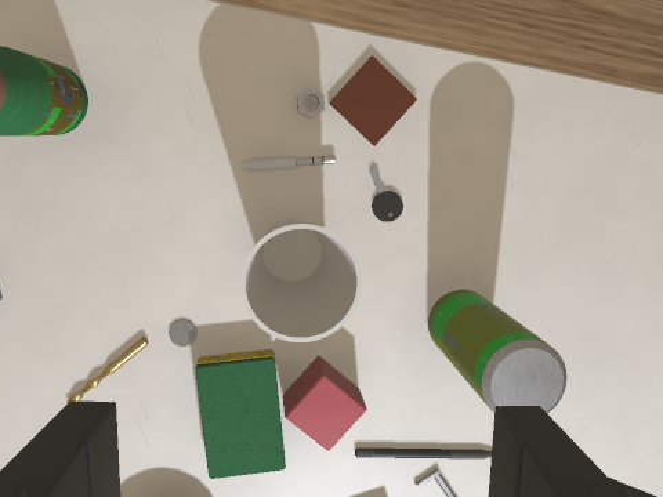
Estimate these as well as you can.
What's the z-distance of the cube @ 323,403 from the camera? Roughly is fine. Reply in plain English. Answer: The cube @ 323,403 sits about 48 cm away.
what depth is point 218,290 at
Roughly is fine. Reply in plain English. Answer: Close to 50 cm.
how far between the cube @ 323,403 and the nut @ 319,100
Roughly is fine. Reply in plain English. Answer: 22 cm
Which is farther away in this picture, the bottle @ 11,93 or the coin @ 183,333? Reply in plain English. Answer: The coin.
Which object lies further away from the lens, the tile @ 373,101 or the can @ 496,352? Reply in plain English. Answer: The tile is the more distant one.
